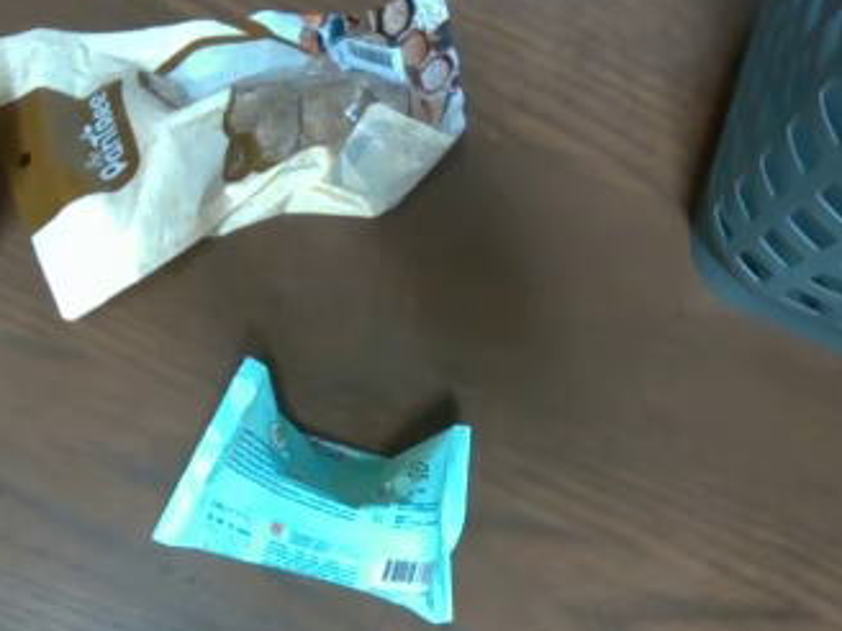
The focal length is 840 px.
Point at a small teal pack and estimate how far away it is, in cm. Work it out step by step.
Pixel: (322, 493)
Endpoints: (195, 447), (464, 526)
Apparent span = sqrt((464 - 195)**2 + (526 - 447)**2) = 280 px
Actual span ~ 11.7 cm
Distance = focal length * actual span / apparent span = 840 * 11.7 / 280 = 35.1 cm
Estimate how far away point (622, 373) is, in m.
0.406
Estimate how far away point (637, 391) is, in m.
0.405
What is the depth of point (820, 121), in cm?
29.4
